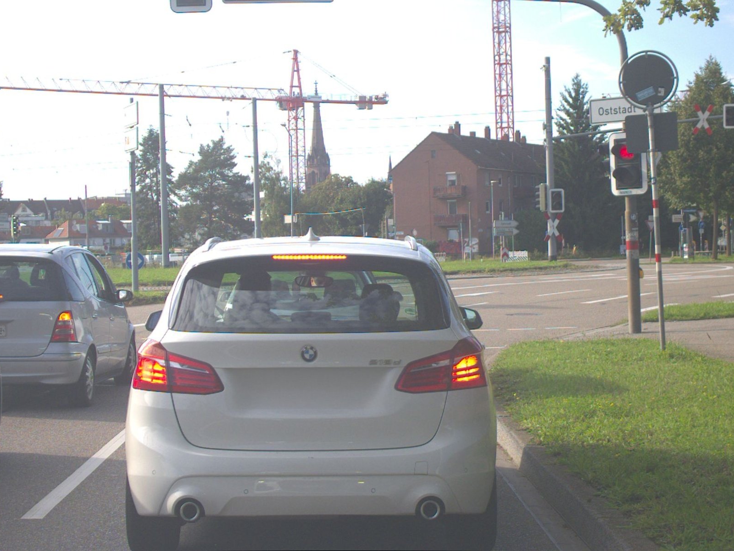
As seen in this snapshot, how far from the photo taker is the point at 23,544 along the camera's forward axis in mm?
8191

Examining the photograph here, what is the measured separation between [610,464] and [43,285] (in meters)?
7.00

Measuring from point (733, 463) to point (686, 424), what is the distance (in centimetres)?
220

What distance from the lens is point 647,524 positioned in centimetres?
780

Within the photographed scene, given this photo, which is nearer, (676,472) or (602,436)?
(676,472)

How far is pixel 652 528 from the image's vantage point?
24.7 feet

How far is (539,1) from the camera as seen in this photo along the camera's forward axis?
2479 cm

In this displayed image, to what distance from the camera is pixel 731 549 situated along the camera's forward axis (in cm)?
698

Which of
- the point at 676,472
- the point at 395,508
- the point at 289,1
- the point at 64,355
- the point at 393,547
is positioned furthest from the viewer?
the point at 289,1

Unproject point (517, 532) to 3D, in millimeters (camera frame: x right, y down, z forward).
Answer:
(819, 1384, 8560)

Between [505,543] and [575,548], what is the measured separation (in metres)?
0.85

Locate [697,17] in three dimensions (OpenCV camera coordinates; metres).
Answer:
(2.35, -1.83, 11.23)

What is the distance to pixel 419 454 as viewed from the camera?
23.0ft

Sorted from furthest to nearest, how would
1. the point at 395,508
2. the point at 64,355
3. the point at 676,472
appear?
the point at 64,355 → the point at 676,472 → the point at 395,508

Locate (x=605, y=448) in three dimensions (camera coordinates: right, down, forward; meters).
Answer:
(1.58, 1.14, 10.49)

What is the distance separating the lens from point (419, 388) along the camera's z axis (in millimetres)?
7053

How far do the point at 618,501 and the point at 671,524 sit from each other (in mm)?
808

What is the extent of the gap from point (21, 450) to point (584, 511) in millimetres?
5111

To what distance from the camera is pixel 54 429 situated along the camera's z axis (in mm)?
13391

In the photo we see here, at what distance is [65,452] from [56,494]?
6.92 feet

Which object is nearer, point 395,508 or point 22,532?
point 395,508

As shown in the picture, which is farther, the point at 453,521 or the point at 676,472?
the point at 676,472

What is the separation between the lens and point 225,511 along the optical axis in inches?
272
